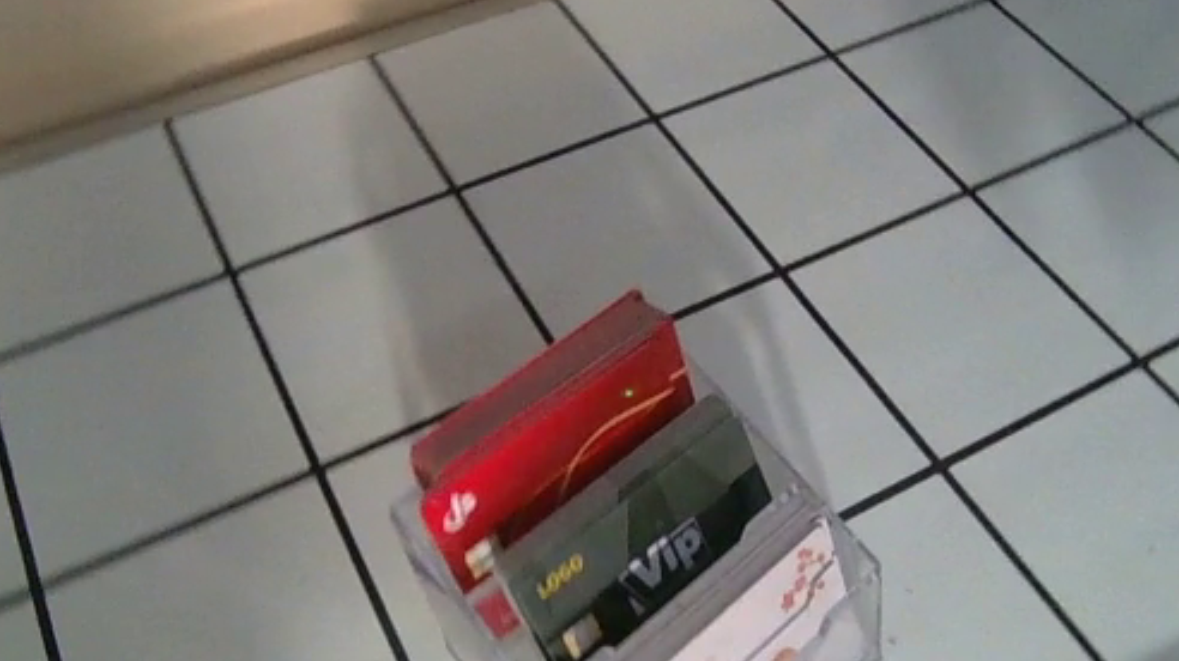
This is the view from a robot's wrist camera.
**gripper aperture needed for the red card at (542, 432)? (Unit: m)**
0.039 m.

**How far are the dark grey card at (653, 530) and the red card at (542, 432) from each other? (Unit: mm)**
44 mm.

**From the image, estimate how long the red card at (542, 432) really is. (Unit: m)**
0.093 m.

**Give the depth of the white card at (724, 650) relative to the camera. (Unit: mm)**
261 mm.

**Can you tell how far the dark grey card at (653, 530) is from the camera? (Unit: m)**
0.271 m.

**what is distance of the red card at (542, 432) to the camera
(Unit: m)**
0.260 m.

